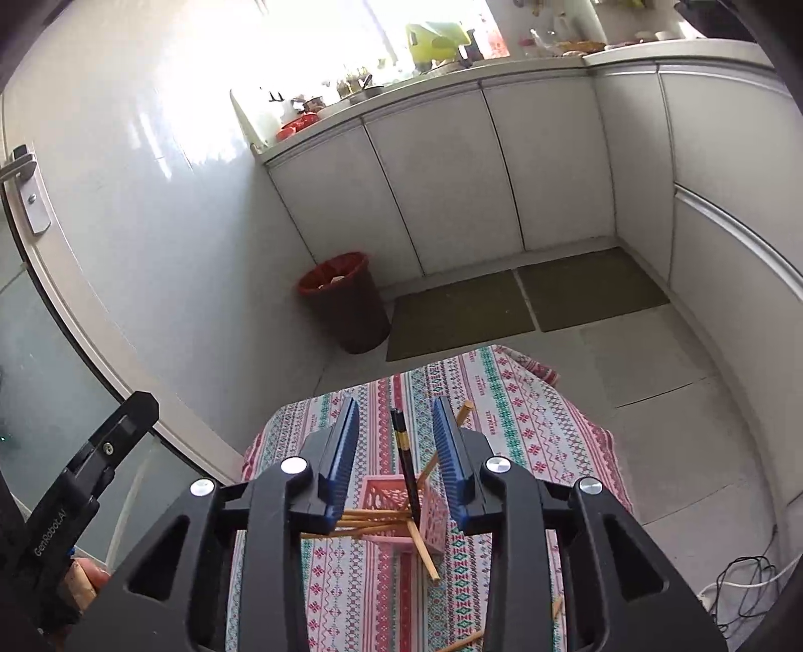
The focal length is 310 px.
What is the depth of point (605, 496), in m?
0.061
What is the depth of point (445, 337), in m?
0.990
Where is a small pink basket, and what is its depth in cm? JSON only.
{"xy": [383, 492], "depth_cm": 31.0}
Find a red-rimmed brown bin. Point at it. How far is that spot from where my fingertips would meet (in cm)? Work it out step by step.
Where the fingertips would meet: at (398, 417), depth ≈ 12.9 cm
Red-rimmed brown bin: at (347, 304), depth ≈ 96.6 cm
Forward = object depth - fingertip depth = 96.6 - 12.9 = 83.7 cm
Right of the fingertips ≈ -15.6 cm
Down from the fingertips ≈ -12.4 cm
Distance = √(forward² + right² + down²) = √(83.7² + (-15.6)² + (-12.4)²) = 86.0 cm
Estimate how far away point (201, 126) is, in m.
0.628
